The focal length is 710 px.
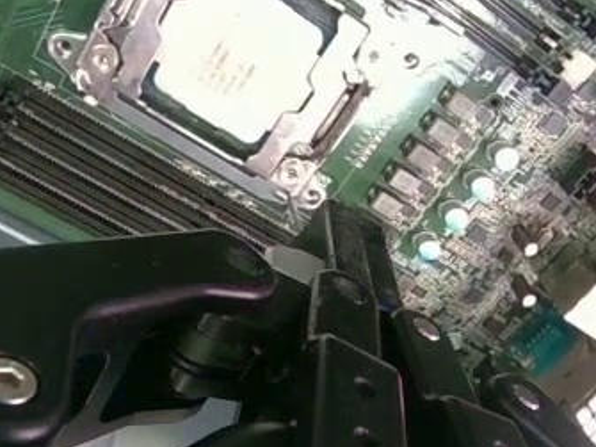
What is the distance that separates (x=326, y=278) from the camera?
0.402ft

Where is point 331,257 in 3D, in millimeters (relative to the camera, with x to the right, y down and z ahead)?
(7, 7, 139)

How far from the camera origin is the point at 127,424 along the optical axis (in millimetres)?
100

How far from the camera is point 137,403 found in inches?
4.03

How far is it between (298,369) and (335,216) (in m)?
0.062

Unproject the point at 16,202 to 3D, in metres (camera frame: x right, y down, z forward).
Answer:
(-0.100, -0.007, 0.250)

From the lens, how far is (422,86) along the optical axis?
0.238 metres

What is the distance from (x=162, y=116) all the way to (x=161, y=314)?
148mm

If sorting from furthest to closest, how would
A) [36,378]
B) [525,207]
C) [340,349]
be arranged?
[525,207]
[340,349]
[36,378]

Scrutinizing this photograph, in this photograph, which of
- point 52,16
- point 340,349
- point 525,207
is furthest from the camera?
point 525,207

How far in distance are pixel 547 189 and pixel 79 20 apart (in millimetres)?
169

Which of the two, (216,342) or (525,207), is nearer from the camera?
(216,342)

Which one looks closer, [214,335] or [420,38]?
[214,335]

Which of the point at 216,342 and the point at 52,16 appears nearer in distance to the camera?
the point at 216,342

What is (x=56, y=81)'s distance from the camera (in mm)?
233

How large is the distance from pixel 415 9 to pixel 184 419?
163 millimetres

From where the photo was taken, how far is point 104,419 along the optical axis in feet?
0.317

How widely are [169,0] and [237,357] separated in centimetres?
14.2

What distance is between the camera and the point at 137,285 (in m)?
0.094

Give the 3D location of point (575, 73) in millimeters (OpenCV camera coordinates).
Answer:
(85, -45, 219)

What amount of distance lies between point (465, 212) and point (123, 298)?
18.0 cm

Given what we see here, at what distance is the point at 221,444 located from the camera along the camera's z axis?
81mm

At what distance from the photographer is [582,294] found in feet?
0.798
